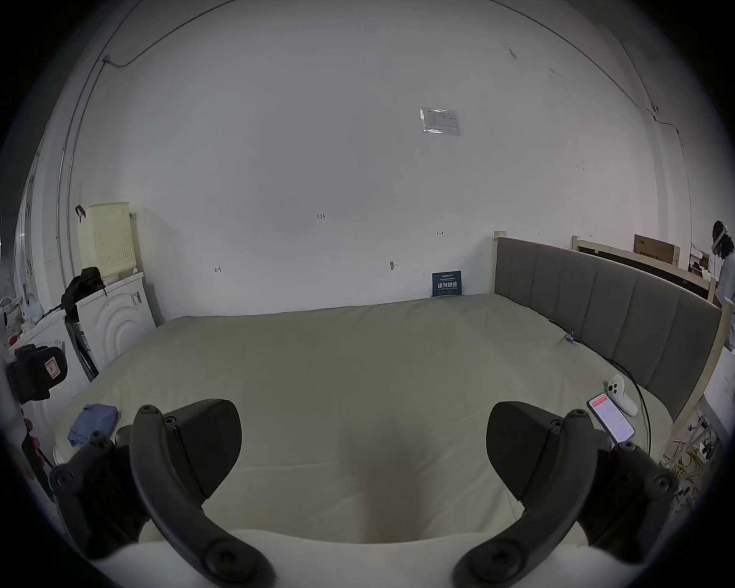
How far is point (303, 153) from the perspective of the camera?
3.048 feet

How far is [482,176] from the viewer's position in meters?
1.020

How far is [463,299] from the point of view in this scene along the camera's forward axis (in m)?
1.071

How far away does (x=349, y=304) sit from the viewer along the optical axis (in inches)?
46.54

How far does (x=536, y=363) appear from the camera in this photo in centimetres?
49.2

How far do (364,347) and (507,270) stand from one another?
0.813 meters

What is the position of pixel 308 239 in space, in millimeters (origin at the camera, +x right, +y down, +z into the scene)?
(-294, -276, 1066)

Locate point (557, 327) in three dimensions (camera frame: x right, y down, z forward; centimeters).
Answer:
(68.9, 12.0, 60.4)

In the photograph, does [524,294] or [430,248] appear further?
[430,248]

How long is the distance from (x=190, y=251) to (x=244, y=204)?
0.458 meters

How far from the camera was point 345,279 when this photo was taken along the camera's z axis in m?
1.142

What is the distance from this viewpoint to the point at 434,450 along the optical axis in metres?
0.343

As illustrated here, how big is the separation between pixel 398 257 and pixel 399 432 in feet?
2.885

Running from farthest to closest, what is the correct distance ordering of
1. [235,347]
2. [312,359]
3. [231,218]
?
[231,218] > [235,347] > [312,359]

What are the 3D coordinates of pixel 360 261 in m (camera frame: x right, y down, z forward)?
(-0.037, -0.167, 1.121)

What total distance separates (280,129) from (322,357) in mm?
1109

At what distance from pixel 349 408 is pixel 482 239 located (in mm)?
1118

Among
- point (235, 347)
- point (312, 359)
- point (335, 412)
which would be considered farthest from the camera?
point (235, 347)

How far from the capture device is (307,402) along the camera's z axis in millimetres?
491

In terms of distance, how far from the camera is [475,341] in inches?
26.41

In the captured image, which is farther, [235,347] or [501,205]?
[501,205]

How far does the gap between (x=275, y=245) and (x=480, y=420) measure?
43.80 inches

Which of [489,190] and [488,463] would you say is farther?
[489,190]
